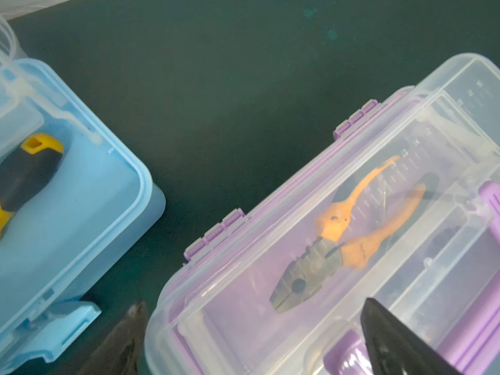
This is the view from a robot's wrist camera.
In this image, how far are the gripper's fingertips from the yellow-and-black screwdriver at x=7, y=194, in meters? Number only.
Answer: 0.242
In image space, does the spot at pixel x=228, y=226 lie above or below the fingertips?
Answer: above
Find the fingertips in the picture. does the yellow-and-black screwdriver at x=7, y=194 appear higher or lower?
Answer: higher
